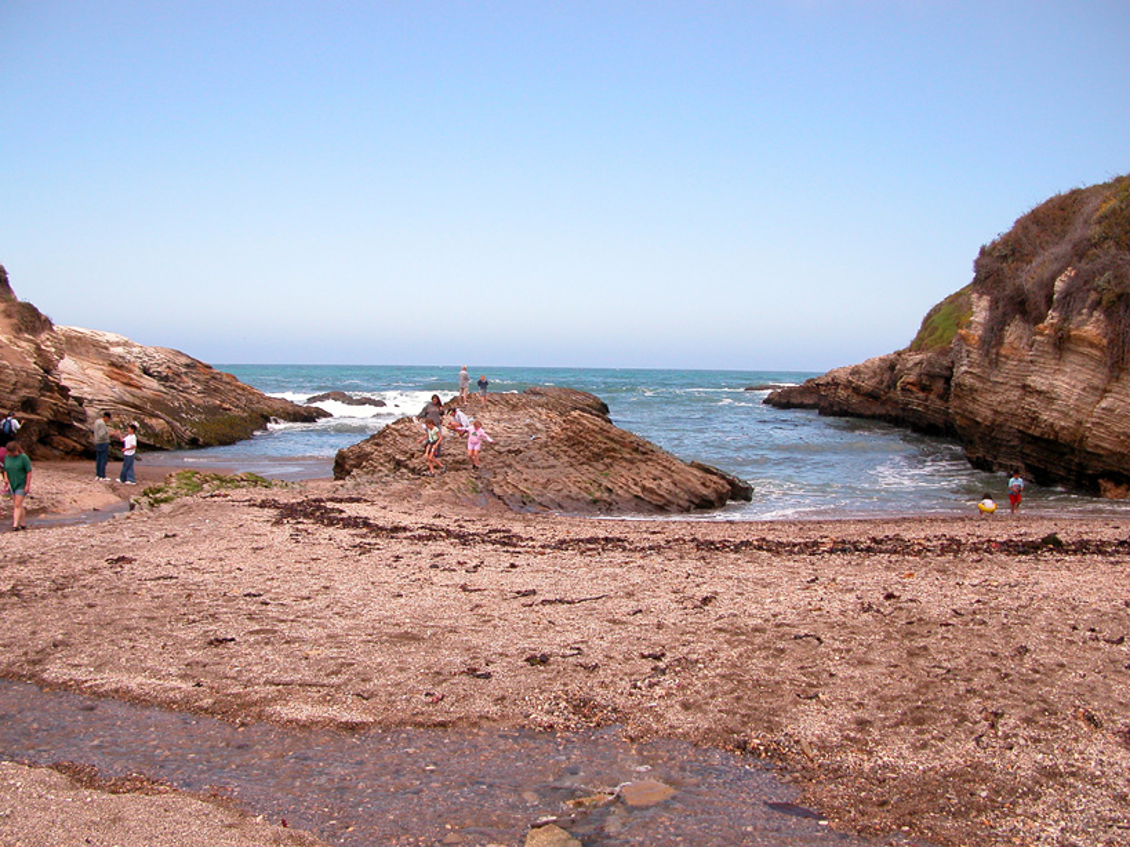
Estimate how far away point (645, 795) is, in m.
4.465
